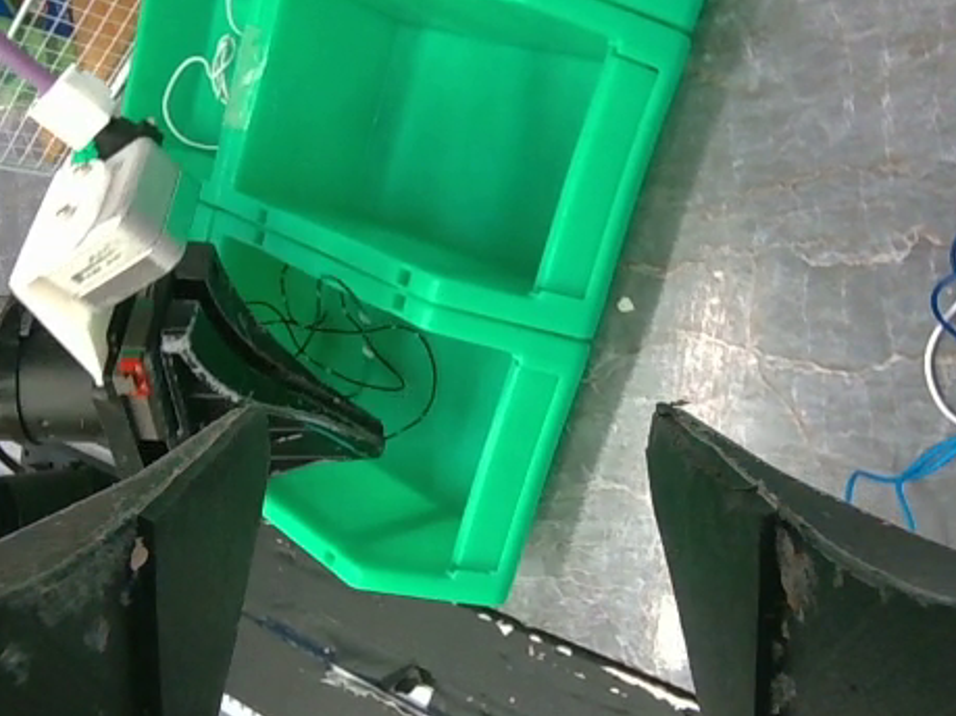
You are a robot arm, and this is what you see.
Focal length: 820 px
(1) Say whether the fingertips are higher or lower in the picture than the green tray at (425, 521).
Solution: higher
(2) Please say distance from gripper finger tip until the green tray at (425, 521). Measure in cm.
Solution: about 24.0 cm
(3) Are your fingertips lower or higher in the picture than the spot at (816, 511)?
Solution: higher
